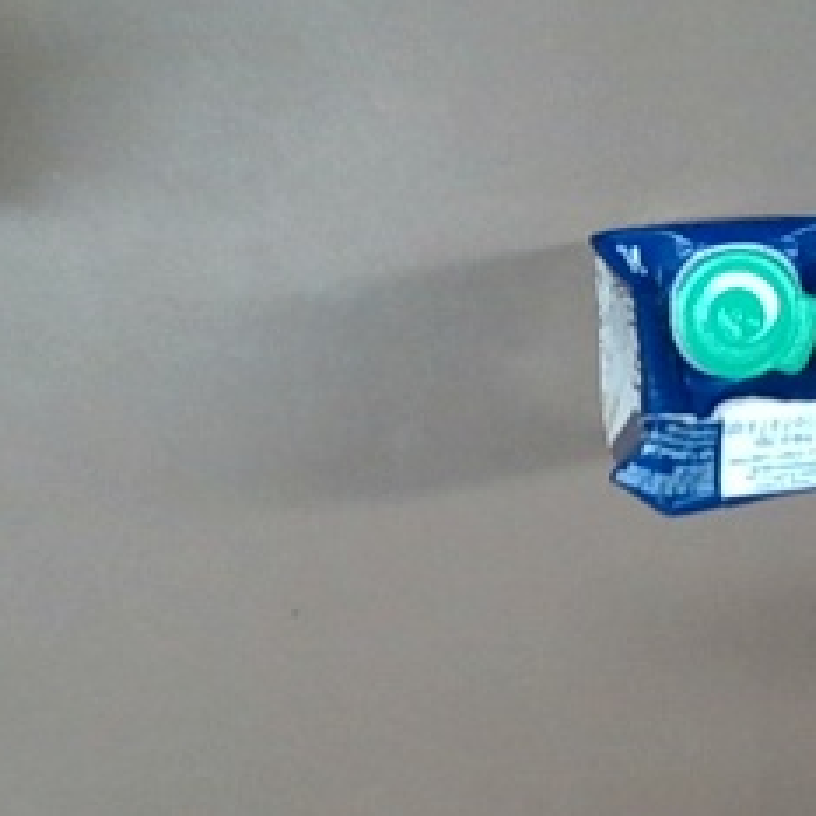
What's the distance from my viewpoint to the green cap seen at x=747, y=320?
~0.341 m
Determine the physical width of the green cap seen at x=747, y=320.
~0.035 m
